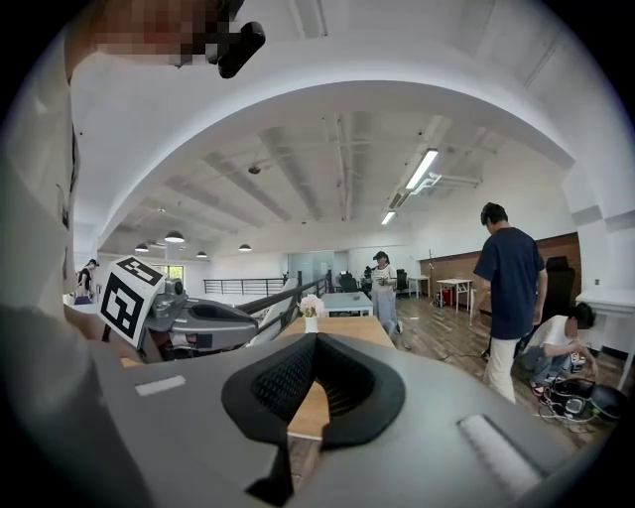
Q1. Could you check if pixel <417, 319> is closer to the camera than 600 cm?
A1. yes

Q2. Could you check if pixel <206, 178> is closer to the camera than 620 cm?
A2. yes

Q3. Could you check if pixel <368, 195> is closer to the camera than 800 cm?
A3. yes

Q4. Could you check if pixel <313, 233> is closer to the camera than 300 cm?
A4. no

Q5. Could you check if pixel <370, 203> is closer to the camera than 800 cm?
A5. yes

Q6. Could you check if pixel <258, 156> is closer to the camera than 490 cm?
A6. yes

